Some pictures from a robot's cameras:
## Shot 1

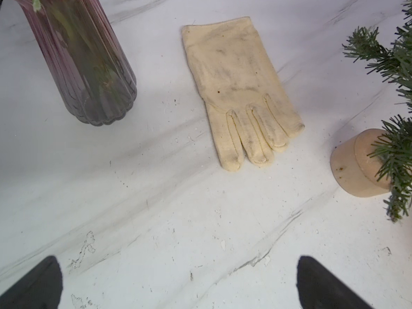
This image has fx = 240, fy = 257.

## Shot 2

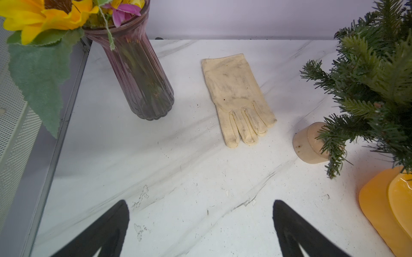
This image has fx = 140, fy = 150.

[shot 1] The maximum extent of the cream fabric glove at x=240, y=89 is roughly 24.6 centimeters.
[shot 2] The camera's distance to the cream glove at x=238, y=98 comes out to 37.1 centimeters.
